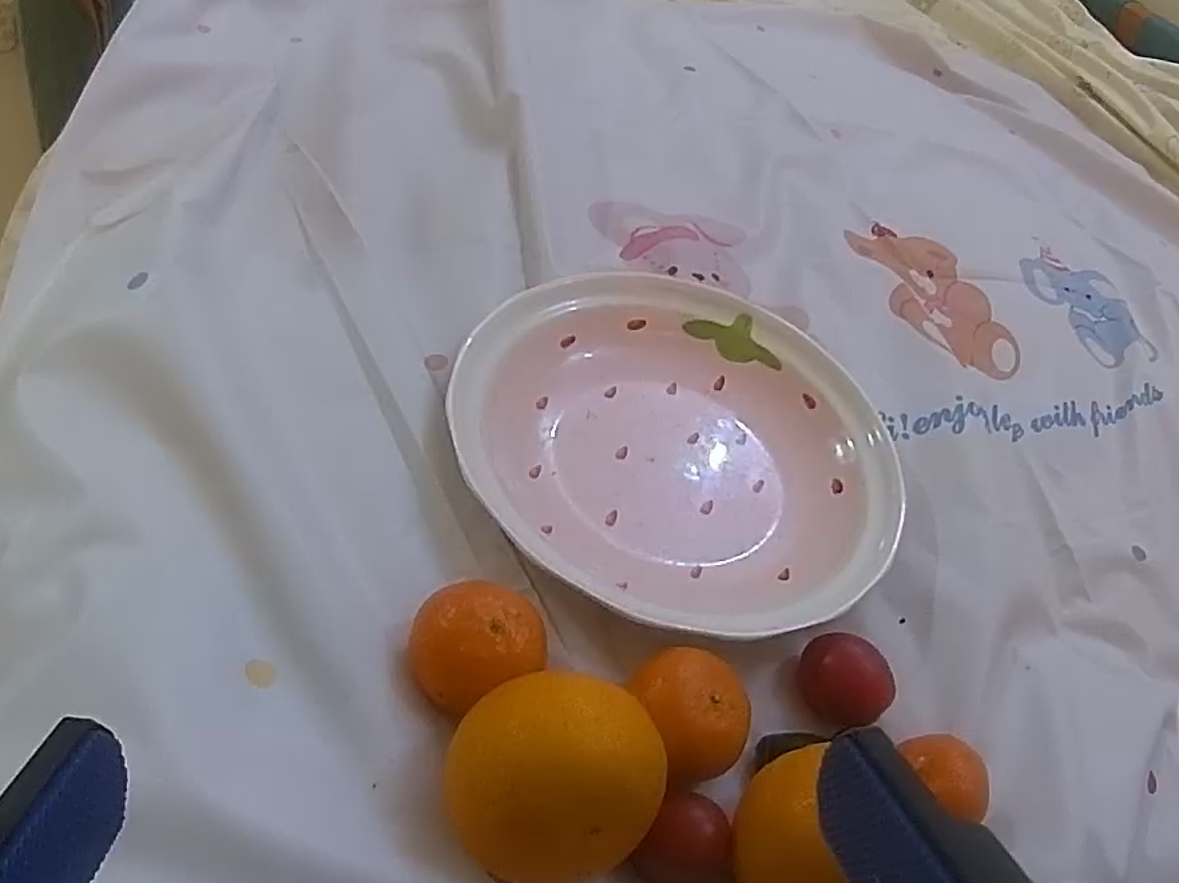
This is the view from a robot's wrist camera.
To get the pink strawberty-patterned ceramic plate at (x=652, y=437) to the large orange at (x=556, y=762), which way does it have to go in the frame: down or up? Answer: down
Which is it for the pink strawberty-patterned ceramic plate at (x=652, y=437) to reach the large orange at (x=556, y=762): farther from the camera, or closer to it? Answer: closer
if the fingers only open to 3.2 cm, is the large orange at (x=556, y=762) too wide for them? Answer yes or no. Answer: yes
